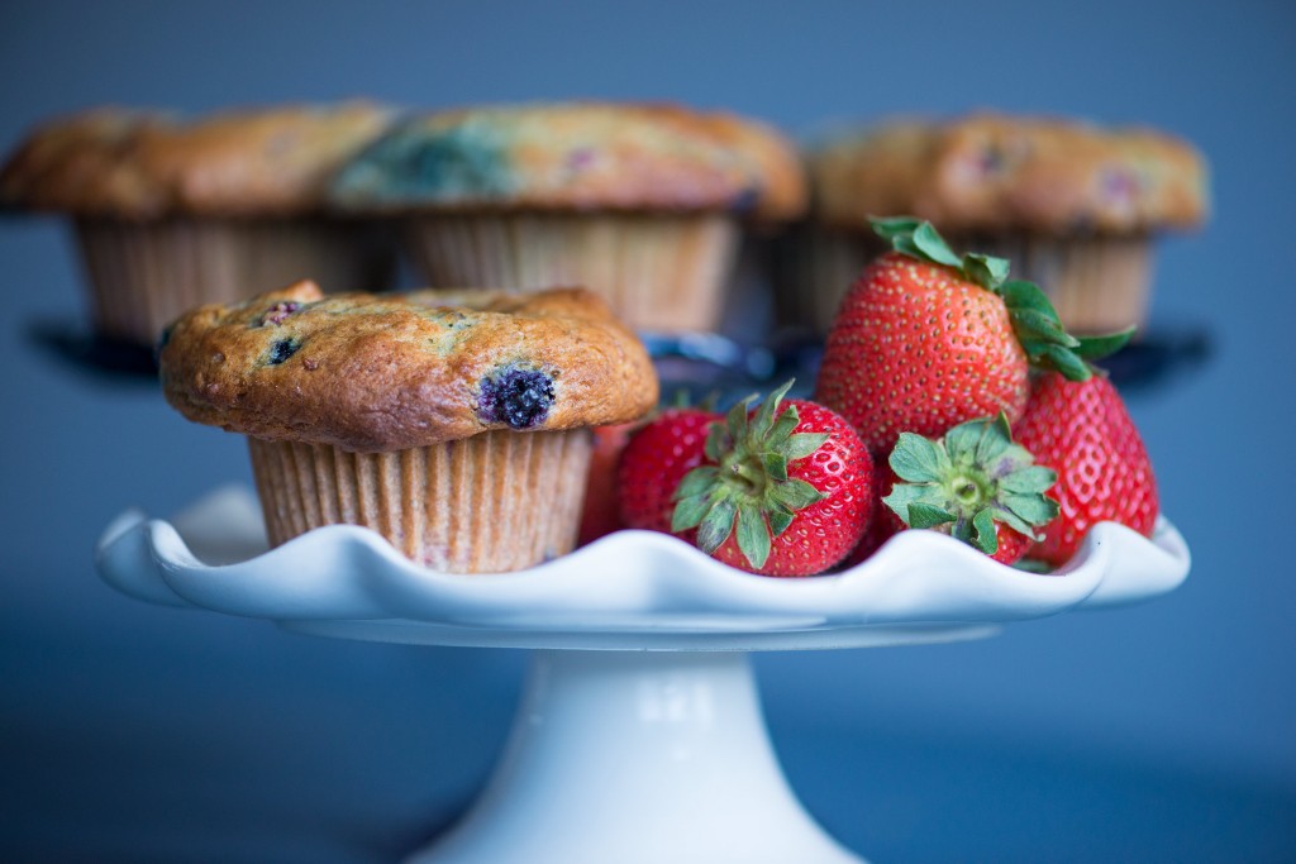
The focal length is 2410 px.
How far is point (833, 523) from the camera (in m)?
0.395
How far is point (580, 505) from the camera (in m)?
0.433
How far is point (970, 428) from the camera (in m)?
0.399
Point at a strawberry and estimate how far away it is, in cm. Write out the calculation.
Position in the image: (939, 339)
Edges: (823, 358), (1132, 332)
Apparent size = sqrt((1132 - 823)^2 + (358 - 332)^2) = 310 px
Physical size ≈ 5.3 cm
Depth = focal length * physical size / apparent size = 2410 * 5.3 / 310 = 41.2 cm
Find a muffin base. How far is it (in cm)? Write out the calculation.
Position in the image: (434, 496)
Edges: (258, 488), (580, 501)
Apparent size = sqrt((580 - 258)^2 + (501 - 488)^2) = 322 px
Physical size ≈ 5.5 cm
Depth = focal length * physical size / apparent size = 2410 * 5.5 / 322 = 41.2 cm
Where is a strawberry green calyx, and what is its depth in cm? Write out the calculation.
Position in the image: (1014, 297)
Edges: (871, 219), (1096, 359)
Apparent size = sqrt((1096 - 871)^2 + (359 - 219)^2) = 265 px
Physical size ≈ 4.6 cm
Depth = focal length * physical size / apparent size = 2410 * 4.6 / 265 = 41.8 cm
